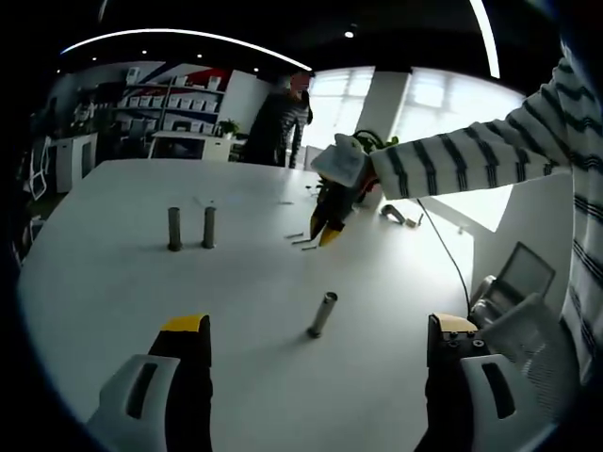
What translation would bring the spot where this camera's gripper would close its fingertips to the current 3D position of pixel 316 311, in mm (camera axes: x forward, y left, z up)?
(133, 2, -49)

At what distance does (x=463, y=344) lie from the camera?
0.206ft

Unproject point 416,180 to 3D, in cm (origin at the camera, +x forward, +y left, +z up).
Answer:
(29.8, -17.2, 8.4)

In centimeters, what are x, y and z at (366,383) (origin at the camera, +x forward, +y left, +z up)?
(16.1, -5.6, -16.6)

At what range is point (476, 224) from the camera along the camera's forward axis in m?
1.711

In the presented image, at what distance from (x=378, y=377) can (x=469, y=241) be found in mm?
1441

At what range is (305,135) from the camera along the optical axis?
12.536 feet

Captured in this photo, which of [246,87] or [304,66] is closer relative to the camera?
[304,66]

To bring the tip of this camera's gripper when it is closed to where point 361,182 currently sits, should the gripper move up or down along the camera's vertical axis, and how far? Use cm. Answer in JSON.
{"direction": "up", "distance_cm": 13.7}

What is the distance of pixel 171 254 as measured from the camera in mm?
244

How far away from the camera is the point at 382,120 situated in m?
2.412

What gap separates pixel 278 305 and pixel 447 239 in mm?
997

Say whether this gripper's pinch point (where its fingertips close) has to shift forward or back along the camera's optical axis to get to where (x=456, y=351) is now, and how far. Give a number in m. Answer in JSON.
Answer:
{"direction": "back", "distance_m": 0.056}

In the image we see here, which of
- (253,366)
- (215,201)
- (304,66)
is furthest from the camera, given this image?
(304,66)

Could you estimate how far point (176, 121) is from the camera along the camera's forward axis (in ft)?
11.430

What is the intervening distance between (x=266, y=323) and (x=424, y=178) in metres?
0.321

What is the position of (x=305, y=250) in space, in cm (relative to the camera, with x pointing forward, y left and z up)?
(38.6, 1.8, -4.1)

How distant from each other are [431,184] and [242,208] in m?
0.423

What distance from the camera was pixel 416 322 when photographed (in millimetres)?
272

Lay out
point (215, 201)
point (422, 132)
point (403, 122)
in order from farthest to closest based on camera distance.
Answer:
1. point (403, 122)
2. point (422, 132)
3. point (215, 201)

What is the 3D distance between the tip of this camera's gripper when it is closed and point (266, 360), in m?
0.101

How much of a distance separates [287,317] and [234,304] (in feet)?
0.222

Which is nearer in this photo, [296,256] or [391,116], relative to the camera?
[296,256]

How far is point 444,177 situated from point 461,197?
219.3 cm

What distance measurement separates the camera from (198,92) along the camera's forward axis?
3445 mm

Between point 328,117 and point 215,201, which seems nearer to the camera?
point 215,201

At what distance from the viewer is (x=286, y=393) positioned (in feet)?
0.445
